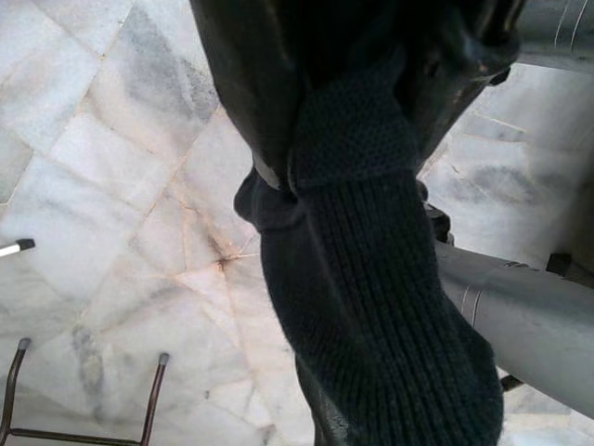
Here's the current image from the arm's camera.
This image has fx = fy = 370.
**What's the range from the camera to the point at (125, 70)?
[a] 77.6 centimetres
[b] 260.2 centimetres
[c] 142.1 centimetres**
[a] 77.6 centimetres

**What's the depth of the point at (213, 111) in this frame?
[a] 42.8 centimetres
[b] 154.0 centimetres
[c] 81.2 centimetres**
[c] 81.2 centimetres

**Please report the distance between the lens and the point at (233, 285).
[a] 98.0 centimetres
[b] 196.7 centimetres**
[a] 98.0 centimetres

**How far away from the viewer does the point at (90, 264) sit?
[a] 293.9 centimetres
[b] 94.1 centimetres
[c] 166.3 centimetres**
[b] 94.1 centimetres

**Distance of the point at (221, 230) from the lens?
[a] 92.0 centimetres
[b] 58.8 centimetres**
[a] 92.0 centimetres

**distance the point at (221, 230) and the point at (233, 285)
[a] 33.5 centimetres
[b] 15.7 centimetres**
[b] 15.7 centimetres

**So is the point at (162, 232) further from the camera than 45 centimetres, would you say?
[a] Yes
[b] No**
[a] Yes

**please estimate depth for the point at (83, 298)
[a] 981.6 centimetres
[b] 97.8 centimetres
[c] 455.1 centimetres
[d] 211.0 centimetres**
[b] 97.8 centimetres

